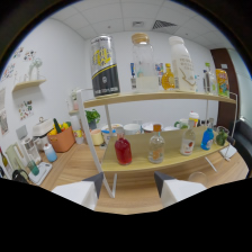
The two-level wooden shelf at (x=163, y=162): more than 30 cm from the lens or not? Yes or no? No
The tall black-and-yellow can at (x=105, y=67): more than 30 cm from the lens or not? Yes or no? No
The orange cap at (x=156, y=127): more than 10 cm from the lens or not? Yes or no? Yes
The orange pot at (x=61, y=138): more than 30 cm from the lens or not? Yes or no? Yes
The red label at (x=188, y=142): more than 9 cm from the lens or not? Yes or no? Yes
